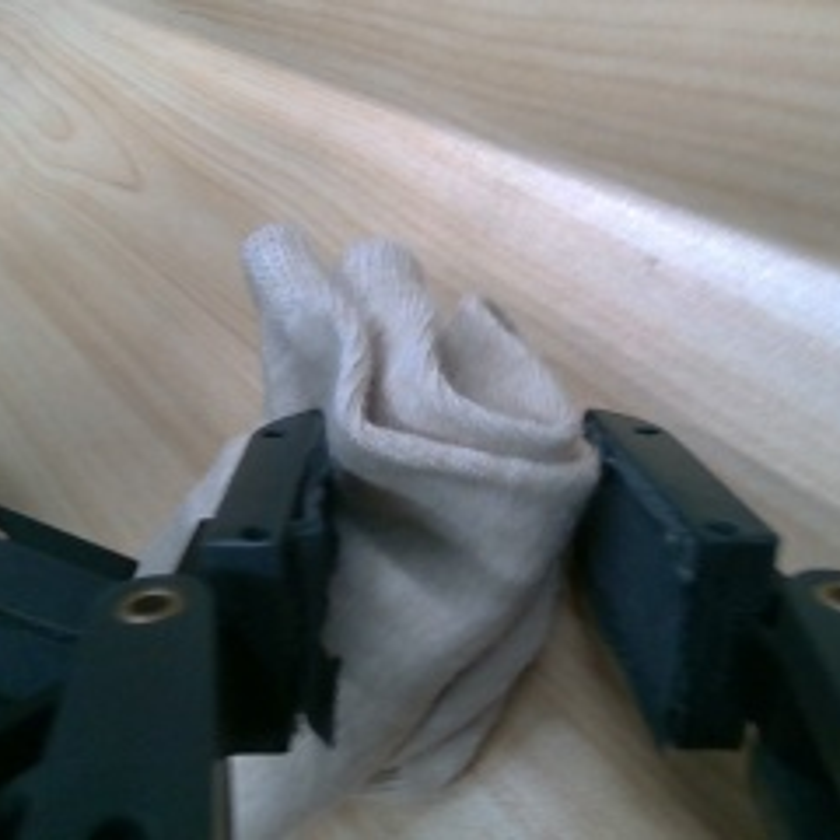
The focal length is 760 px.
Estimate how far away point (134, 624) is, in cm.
6.3
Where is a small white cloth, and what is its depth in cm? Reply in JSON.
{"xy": [463, 456], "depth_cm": 7.8}
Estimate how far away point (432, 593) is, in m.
0.082
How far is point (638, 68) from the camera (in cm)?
13.2
